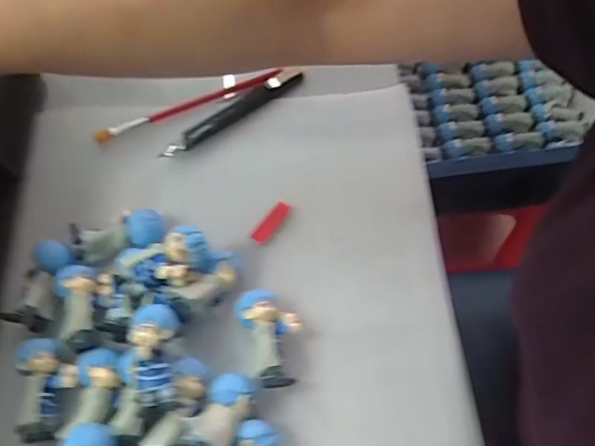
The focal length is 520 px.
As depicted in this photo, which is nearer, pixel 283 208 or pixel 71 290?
pixel 71 290

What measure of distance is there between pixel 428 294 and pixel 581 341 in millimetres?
116

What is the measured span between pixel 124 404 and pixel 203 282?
8.8 cm

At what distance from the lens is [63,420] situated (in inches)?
12.22

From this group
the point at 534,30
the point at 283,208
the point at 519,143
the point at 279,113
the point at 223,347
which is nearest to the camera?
the point at 534,30

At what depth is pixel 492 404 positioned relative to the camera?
0.53m

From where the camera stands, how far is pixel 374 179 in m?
0.40

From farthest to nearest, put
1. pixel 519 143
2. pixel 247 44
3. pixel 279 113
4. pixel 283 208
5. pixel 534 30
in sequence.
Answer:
1. pixel 519 143
2. pixel 279 113
3. pixel 283 208
4. pixel 247 44
5. pixel 534 30

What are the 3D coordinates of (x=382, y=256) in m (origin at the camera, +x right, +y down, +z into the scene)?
(0.061, 0.024, 0.372)

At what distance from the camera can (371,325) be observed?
0.35 metres

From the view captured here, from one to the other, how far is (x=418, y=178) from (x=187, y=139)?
181 millimetres

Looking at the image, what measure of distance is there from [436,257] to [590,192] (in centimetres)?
12.5

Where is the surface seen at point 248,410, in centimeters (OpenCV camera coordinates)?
(-3.0, 11.2, 30.8)

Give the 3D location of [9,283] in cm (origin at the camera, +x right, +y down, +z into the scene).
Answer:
(-21.6, 4.5, 37.8)

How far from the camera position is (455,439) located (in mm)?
311

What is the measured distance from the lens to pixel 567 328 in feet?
0.84

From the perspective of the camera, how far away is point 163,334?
0.30 metres

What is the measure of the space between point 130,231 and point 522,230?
69.8 cm

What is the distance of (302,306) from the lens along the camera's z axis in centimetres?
35.8

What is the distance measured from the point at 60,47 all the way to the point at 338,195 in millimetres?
214

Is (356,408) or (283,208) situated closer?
(356,408)

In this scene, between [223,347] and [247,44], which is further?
[223,347]

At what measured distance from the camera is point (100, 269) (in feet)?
1.19
